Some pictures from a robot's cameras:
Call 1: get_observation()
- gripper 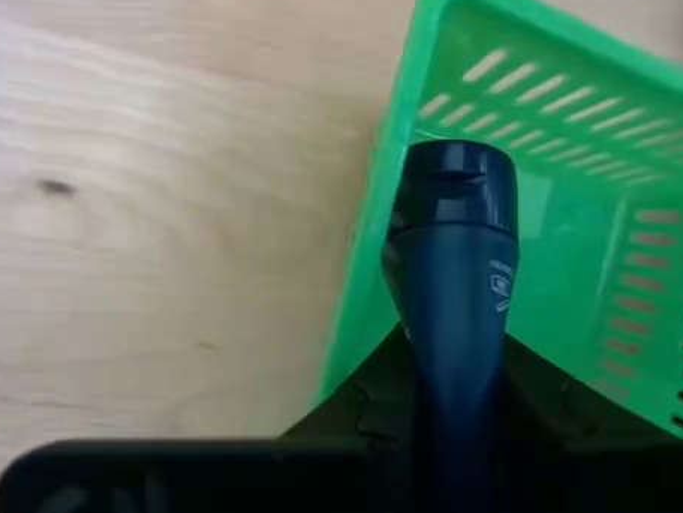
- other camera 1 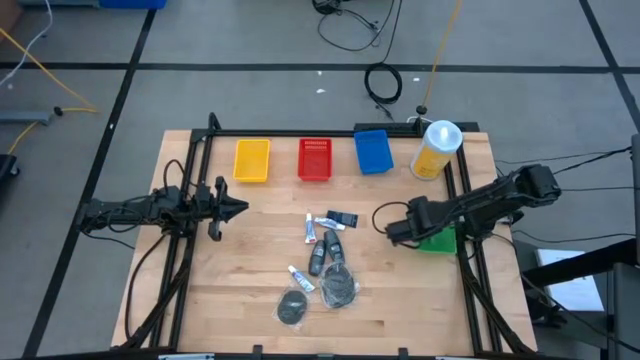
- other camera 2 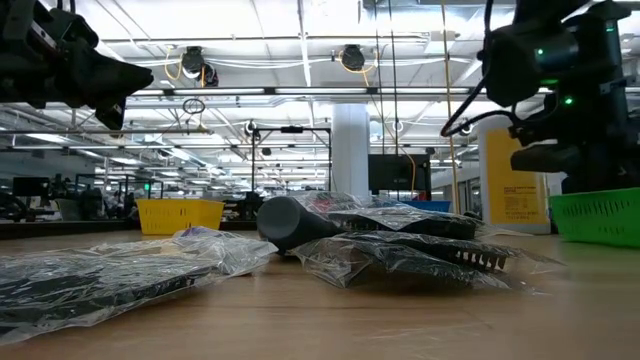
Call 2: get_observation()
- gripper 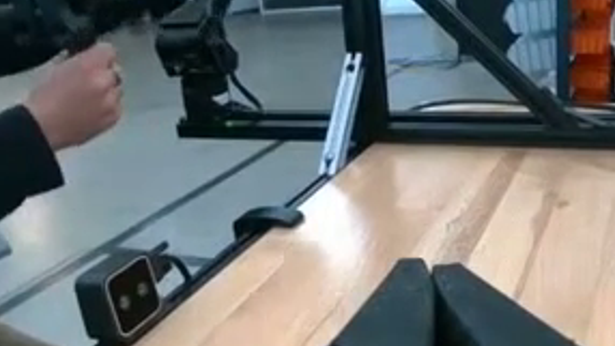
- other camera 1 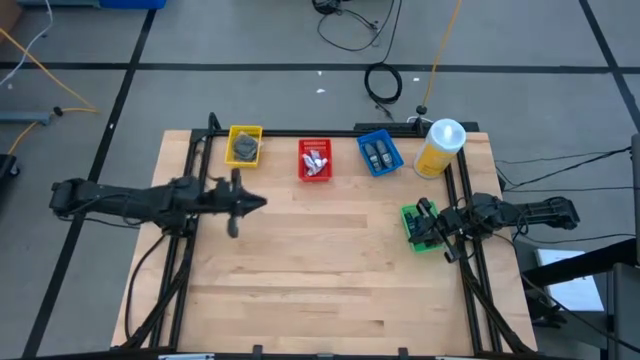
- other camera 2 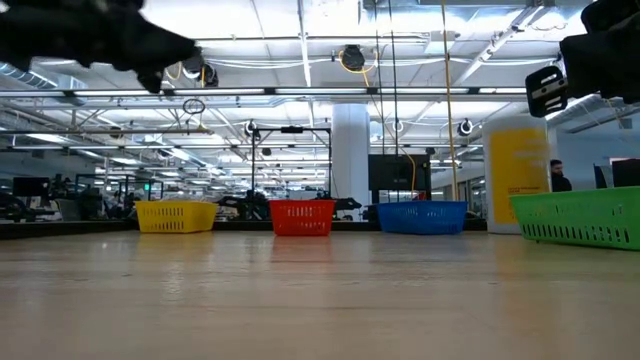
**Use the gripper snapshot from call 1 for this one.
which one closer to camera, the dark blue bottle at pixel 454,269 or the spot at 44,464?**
spot at 44,464

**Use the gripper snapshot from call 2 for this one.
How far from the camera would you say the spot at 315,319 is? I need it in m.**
0.463

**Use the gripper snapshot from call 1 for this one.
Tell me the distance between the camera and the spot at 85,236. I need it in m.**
0.128

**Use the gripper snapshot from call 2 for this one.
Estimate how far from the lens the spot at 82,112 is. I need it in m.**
0.583

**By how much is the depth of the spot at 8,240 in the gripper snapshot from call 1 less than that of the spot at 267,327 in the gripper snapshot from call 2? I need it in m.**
0.338

